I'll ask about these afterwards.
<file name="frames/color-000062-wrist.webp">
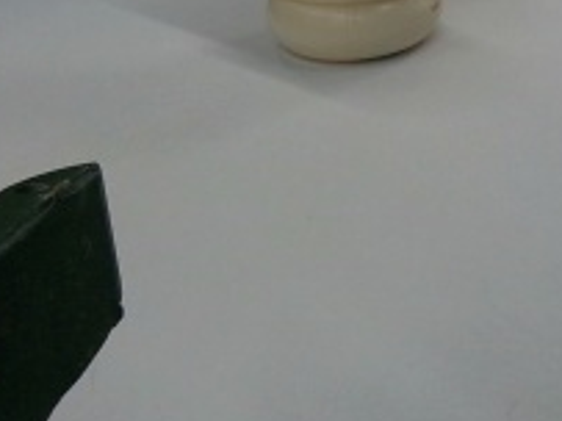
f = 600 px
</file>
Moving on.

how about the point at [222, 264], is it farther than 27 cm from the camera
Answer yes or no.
no

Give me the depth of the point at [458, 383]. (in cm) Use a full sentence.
Along the camera's viewing axis, the point at [458, 383] is 15.6 cm out.

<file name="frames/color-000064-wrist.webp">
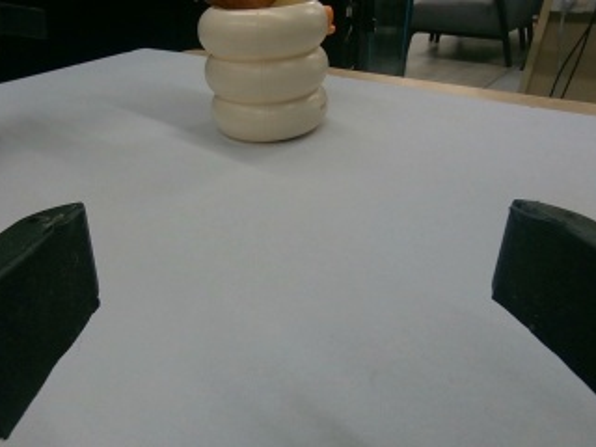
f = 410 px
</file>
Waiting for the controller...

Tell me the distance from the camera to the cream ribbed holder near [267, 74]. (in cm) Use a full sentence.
The distance from the camera to the cream ribbed holder near [267, 74] comes out to 30.1 cm.

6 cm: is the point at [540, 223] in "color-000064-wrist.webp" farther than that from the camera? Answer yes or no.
yes

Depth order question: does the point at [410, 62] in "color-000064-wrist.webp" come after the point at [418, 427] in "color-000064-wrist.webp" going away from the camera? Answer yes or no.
yes

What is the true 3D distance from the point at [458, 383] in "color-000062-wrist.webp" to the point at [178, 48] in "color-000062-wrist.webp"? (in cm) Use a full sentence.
The distance separating the point at [458, 383] in "color-000062-wrist.webp" and the point at [178, 48] in "color-000062-wrist.webp" is roughly 28.7 cm.

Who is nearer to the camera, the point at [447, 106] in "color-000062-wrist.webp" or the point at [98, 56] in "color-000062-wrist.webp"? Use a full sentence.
Of the point at [447, 106] in "color-000062-wrist.webp" and the point at [98, 56] in "color-000062-wrist.webp", the lower depth value goes to the point at [447, 106] in "color-000062-wrist.webp".

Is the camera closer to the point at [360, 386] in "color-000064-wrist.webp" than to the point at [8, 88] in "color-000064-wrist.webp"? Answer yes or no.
yes

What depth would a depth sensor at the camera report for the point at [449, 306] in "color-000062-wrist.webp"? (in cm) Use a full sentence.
Measured from the camera, the point at [449, 306] in "color-000062-wrist.webp" is 17.8 cm away.

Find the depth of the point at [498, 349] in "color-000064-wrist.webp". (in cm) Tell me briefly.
The point at [498, 349] in "color-000064-wrist.webp" sits 16.5 cm from the camera.

